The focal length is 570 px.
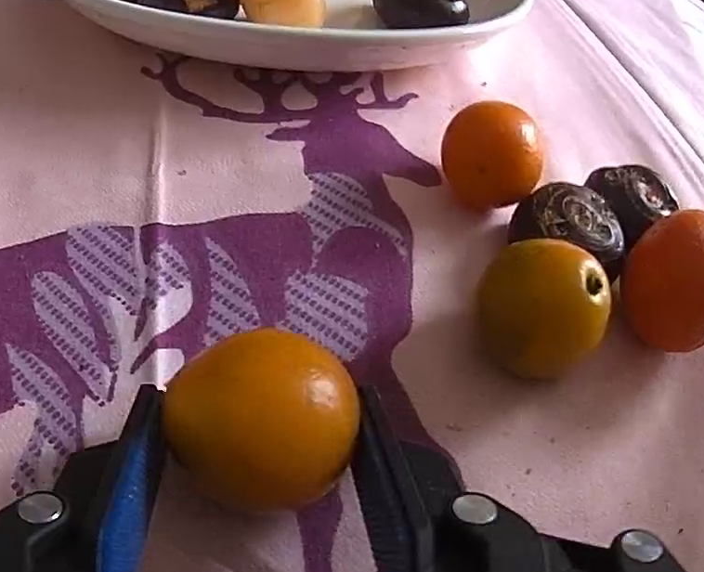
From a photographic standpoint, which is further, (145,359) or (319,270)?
(319,270)

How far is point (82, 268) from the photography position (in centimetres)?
14.7

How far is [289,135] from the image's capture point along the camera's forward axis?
195 mm

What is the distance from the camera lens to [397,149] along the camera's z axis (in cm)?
20.1

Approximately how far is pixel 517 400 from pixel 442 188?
7.9cm

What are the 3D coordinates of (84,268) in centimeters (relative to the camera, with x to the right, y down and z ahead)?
(-7.4, -0.4, 14.7)

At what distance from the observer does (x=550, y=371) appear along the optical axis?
0.143 m

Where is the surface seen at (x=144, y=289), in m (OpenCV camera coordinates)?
(-0.056, 0.001, 0.147)

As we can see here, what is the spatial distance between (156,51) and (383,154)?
0.105 meters

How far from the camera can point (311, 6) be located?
20.2 cm

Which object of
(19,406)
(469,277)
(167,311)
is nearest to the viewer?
(19,406)

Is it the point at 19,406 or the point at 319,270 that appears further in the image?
the point at 319,270

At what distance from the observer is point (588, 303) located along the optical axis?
0.131 meters

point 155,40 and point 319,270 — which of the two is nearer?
point 319,270

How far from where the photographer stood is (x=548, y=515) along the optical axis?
0.426 feet

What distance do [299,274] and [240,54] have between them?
0.275 ft

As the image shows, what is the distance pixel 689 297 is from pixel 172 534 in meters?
0.148

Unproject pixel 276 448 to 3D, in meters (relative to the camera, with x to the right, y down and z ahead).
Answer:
(-0.012, 0.028, 0.095)

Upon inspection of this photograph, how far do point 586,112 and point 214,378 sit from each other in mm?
225

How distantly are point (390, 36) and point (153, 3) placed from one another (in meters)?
0.094

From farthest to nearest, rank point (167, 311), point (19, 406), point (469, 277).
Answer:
1. point (469, 277)
2. point (167, 311)
3. point (19, 406)

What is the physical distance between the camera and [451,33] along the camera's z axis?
19.2 centimetres

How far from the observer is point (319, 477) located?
100 mm
